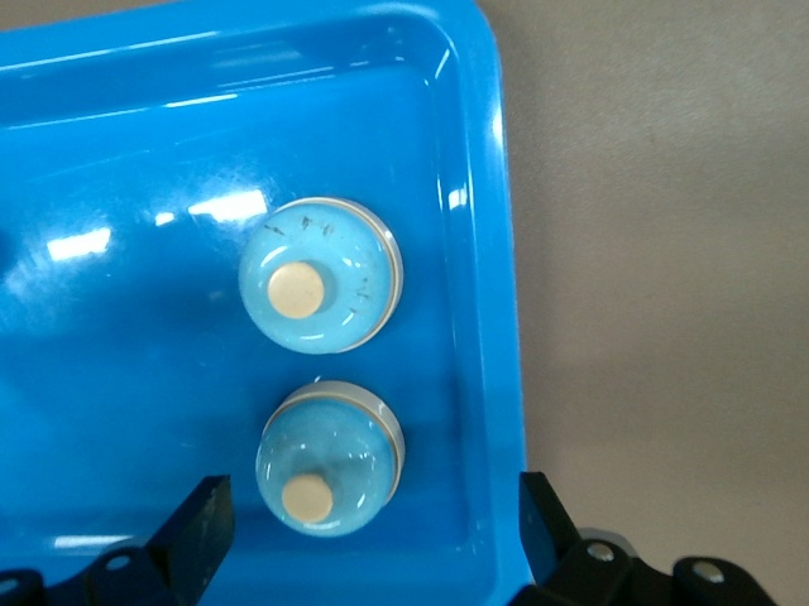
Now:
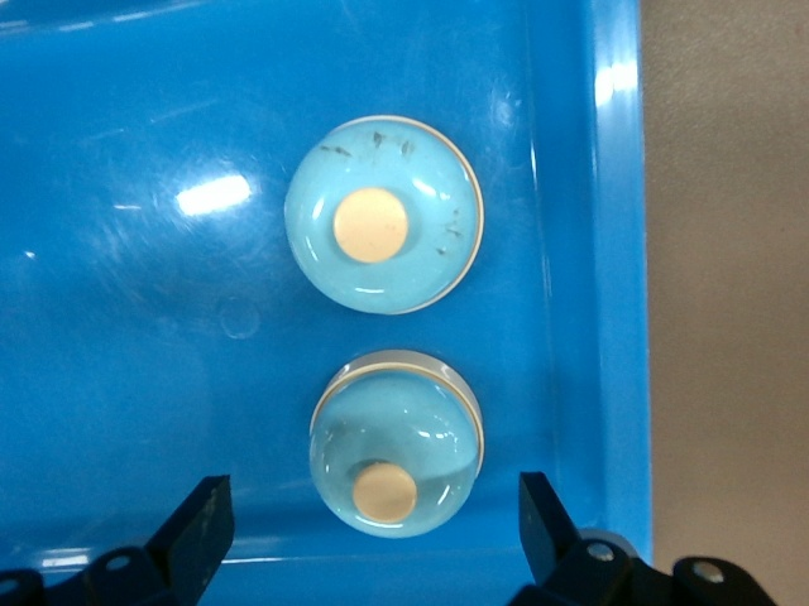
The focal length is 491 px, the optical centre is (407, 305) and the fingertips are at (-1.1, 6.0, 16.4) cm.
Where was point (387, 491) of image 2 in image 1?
[309, 497]
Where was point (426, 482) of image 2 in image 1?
[344, 490]
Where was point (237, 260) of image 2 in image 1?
[207, 301]
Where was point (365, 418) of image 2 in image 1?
[297, 438]
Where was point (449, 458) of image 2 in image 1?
[363, 471]
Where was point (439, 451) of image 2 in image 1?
[354, 464]
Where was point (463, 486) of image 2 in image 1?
[376, 494]
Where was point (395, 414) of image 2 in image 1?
[320, 435]
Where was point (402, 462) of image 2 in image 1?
[323, 474]
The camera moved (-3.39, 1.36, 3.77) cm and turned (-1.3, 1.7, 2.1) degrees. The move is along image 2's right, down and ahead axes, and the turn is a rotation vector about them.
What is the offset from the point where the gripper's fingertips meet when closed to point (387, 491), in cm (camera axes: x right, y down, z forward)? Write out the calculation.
Same point in image 1: (309, 497)
Lens distortion: small
With the camera's turn undone = (309, 497) rotated by (1.3, -1.7, -2.1) degrees = (302, 489)
Disparity in x = 302 - 387 = -85 px
Pixels from centre = 302 - 407 = -105 px
Depth = (focal length · move right - pixels from centre · move ahead) / disparity = (491 · (-3.39) - (-105) · 3.77) / (-85) = (-1664.49 - (-395.85)) / (-85) = -1268.64 / (-85) = 14.9 cm
Right of the camera = (x - centre x) · depth / focal length = (387 - 407) · 14.9 / 491 = -0.6 cm
Down from the camera = (y - centre y) · depth / focal length = (491 - 305) · 14.9 / 491 = 5.6 cm
Offset = (right, down, depth) - fingertips = (-0.6, 5.6, 14.9) - (-1.1, 6.0, 16.4) = (0.5, -0.4, -1.5) cm
If I closed now, would that point be between the fingertips? yes
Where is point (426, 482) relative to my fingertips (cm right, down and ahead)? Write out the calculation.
Same point in image 1: (344, 490)
Lens distortion: small
With the camera's turn undone = (344, 490) rotated by (1.3, -1.7, -2.1) degrees = (336, 481)
Disparity in x = 336 - 426 = -90 px
Pixels from centre = 336 - 407 = -71 px
Depth = (focal length · move right - pixels from centre · move ahead) / disparity = (491 · (-3.39) - (-71) · 3.77) / (-90) = (-1664.49 - (-267.67)) / (-90) = -1396.82 / (-90) = 15.5 cm
Right of the camera = (x - centre x) · depth / focal length = (426 - 407) · 15.5 / 491 = 0.6 cm
Down from the camera = (y - centre y) · depth / focal length = (482 - 305) · 15.5 / 491 = 5.6 cm
Offset = (right, down, depth) - fingertips = (0.6, 5.6, 15.5) - (-1.1, 6.0, 16.4) = (1.7, -0.4, -0.9) cm
If I closed now, would that point be between the fingertips? yes
